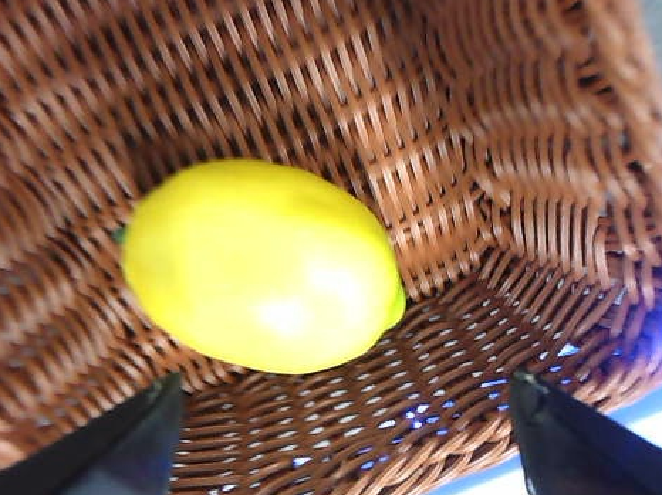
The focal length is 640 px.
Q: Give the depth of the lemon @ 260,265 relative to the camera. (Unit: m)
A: 0.17 m
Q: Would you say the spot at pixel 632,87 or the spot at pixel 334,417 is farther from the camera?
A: the spot at pixel 334,417
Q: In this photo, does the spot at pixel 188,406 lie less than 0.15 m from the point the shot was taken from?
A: no
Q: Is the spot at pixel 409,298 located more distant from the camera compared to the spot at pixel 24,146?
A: yes
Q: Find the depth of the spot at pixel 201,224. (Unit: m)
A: 0.17 m
